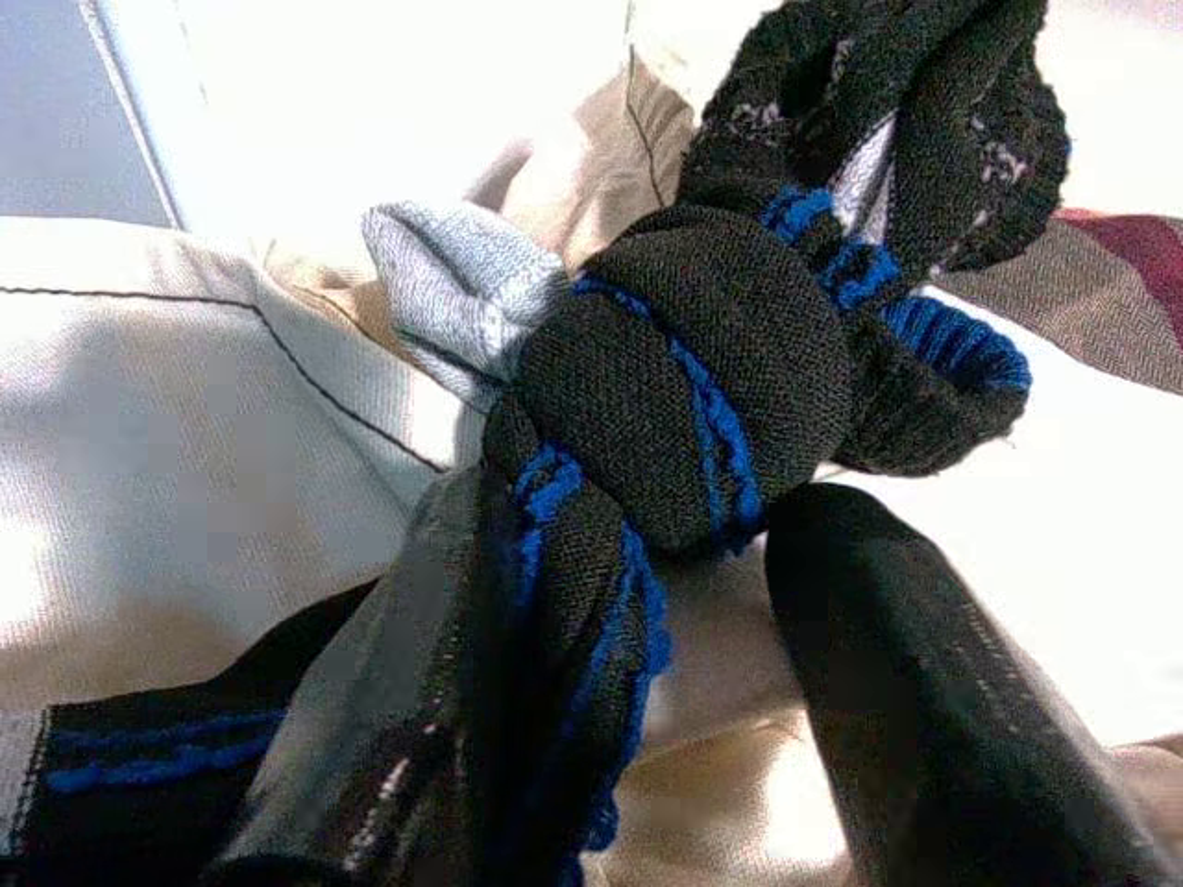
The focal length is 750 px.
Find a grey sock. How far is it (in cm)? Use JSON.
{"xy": [453, 276], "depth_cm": 11.0}
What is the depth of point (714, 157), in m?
0.099
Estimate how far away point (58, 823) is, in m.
0.063
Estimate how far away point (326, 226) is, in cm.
22.4
